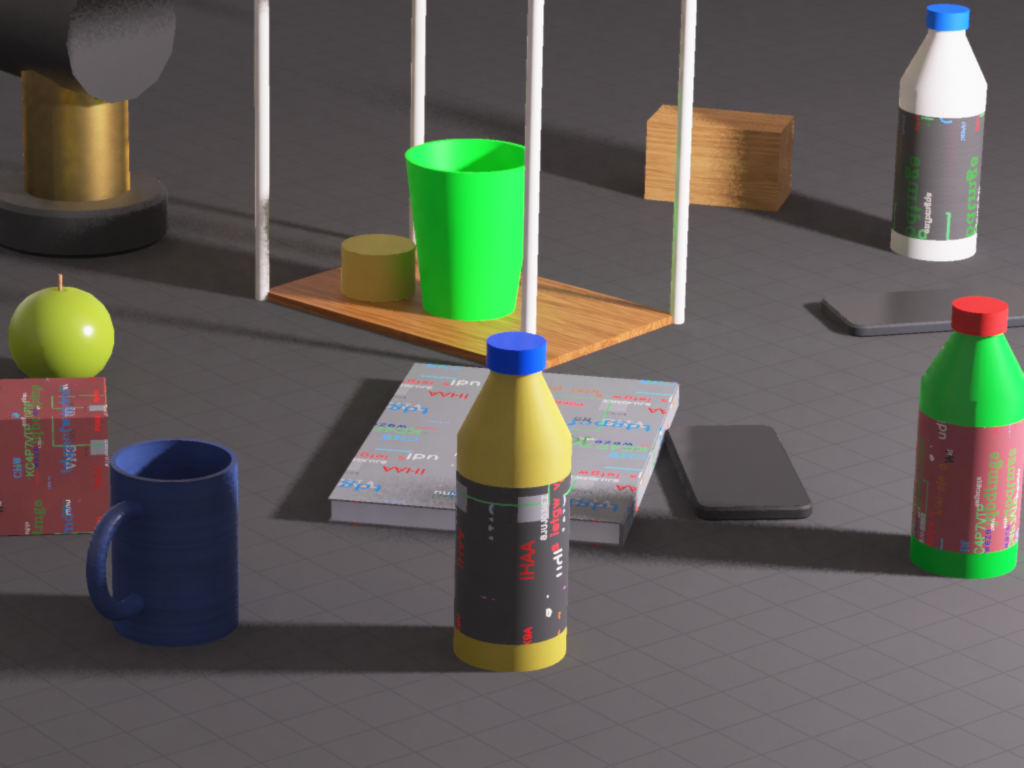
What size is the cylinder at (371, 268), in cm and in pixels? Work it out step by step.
Actual size ≈ 5.0 cm
Edge pixels: (341, 268), (415, 268)
Size in the image = 415 - 341 = 74 px
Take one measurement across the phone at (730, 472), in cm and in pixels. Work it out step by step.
Actual size ≈ 6.9 cm
Edge pixels: (678, 473), (795, 471)
Size in the image = sqrt((795 - 678)^2 + (473 - 471)^2) = 117 px
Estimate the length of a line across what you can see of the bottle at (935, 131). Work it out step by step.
Actual size ≈ 6.0 cm
Edge pixels: (897, 129), (982, 135)
Size in the image = sqrt((982 - 897)^2 + (135 - 129)^2) = 85 px
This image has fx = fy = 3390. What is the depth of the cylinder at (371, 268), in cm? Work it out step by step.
Depth = focal length * actual size / size in the image = 3390 * 5.0 / 74 = 229.1 cm
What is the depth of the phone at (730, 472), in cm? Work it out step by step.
Depth = focal length * actual size / size in the image = 3390 * 6.9 / 117 = 199.9 cm
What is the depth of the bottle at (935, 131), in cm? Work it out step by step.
Depth = focal length * actual size / size in the image = 3390 * 6.0 / 85 = 239.3 cm
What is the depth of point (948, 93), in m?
2.383
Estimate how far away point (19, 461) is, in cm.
186.9
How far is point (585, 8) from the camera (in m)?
3.178
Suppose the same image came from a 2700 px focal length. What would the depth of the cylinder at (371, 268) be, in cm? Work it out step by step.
Depth = focal length * actual size / size in the image = 2700 * 5.0 / 74 = 182.4 cm
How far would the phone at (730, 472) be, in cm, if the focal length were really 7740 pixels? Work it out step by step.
Depth = focal length * actual size / size in the image = 7740 * 6.9 / 117 = 456.5 cm
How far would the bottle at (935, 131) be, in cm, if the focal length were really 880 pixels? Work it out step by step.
Depth = focal length * actual size / size in the image = 880 * 6.0 / 85 = 62.1 cm
